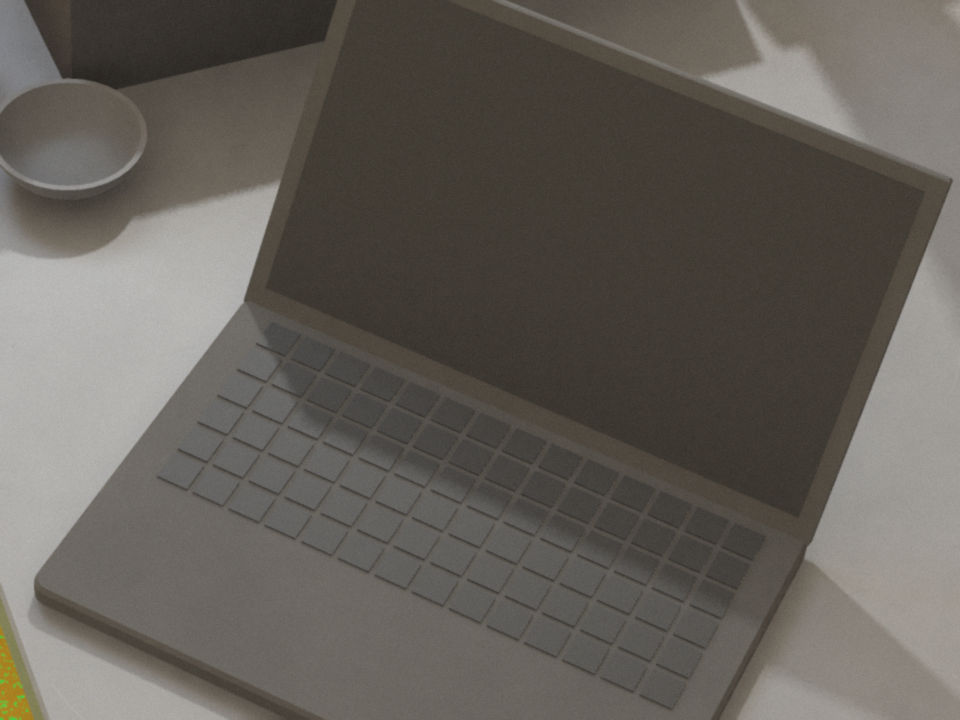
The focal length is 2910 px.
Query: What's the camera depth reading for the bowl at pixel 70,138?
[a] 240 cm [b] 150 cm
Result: [b] 150 cm
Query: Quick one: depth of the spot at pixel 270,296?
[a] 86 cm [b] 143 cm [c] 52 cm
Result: [b] 143 cm
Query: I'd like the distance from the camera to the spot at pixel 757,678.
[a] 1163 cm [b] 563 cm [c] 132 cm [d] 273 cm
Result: [c] 132 cm
